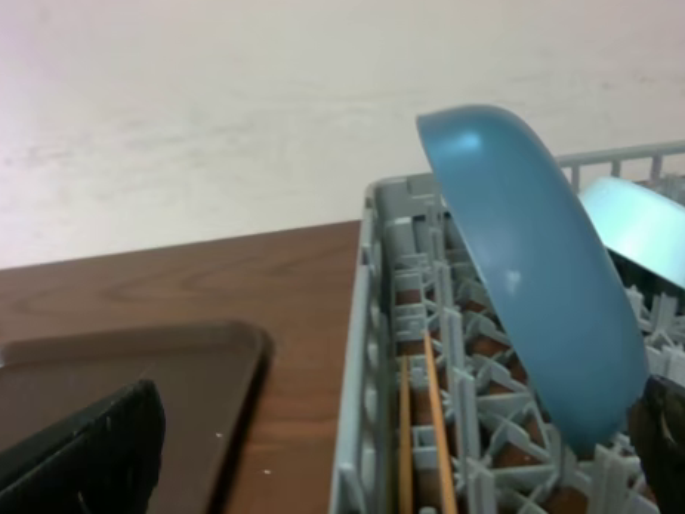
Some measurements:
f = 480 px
the chopstick near 446,485 position wrt fingertips: Right: 0.030 metres / down: 0.163 metres / forward: 0.117 metres
three-part end effector move to the blue dish near 524,225: Right: 0.052 metres / up: 0.000 metres / forward: 0.102 metres
